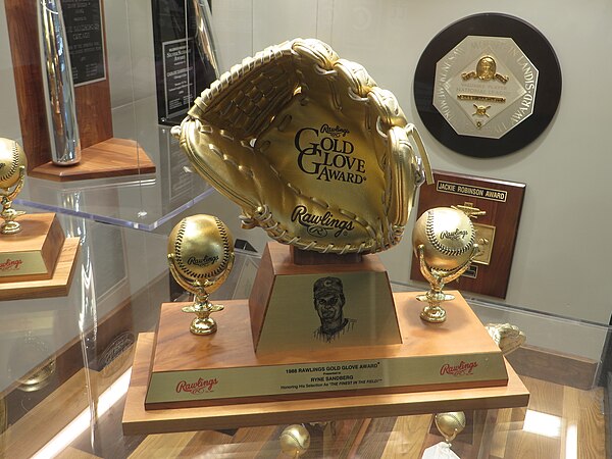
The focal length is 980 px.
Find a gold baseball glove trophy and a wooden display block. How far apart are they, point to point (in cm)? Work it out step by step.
Gold baseball glove trophy: pixel (333, 228), depth ≈ 111.8 cm
Wooden display block: pixel (303, 406), depth ≈ 113.8 cm
Gap in the image plane ≈ 20.8 cm
Depth gap = 113.8 − 111.8 = 2.0 cm
Distance = √(gap in the image plane² + depth gap²) = √(20.8² + 2.0²) = 20.9 cm
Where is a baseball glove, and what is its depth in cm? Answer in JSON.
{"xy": [307, 149], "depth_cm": 111.3}
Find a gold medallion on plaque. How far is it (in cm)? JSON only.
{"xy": [485, 87], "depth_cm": 159.2}
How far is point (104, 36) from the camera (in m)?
1.636
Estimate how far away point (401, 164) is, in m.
1.028
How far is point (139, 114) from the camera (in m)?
1.574
